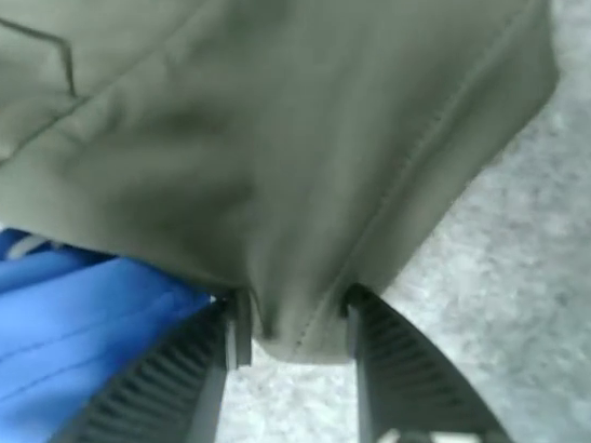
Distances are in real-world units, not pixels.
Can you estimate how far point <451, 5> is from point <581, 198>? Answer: 5.3 centimeters.
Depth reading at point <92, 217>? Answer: 12.1 centimeters.
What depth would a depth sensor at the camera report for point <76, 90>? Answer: 12.2 centimeters.
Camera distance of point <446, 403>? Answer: 8.8 centimeters.
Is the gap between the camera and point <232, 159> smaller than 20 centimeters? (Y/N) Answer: Y.
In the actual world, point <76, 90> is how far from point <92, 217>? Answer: 3.3 centimeters.
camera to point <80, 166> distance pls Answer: 12.1 centimeters.
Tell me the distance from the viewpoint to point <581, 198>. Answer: 11.5 centimeters.
